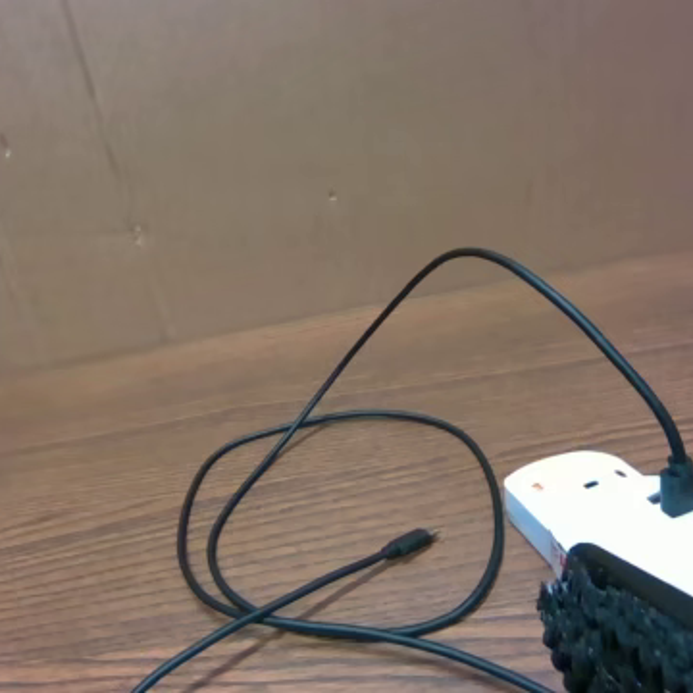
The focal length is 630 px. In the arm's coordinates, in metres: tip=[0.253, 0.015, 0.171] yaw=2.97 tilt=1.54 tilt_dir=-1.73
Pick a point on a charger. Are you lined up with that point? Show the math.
Charger: at (680, 493)
Spot straight below the gripper: below the image
Offset right in the image ≈ 0.138 m
Offset up in the image ≈ 0.118 m
Image right, in the arm's axes = (cos(yaw), sin(yaw)) = (cos(2.97), sin(2.97)) = (-0.985, 0.171)
Image up, in the arm's axes = (-sin(yaw), cos(yaw)) = (-0.171, -0.985)
Move = offset right · image right + offset up · image up = 0.138 · (-0.985, 0.171) + 0.118 · (-0.171, -0.985) = (-0.156, -0.093) m
Goal = tip + move = (0.253, 0.015) + (-0.156, -0.093) = (0.097, -0.078) m
Length of the move = √((-0.156)² + (-0.093)²) = 0.182 m
Lined up (within 0.02 m)? 0.182 ≥ 0.02, so no
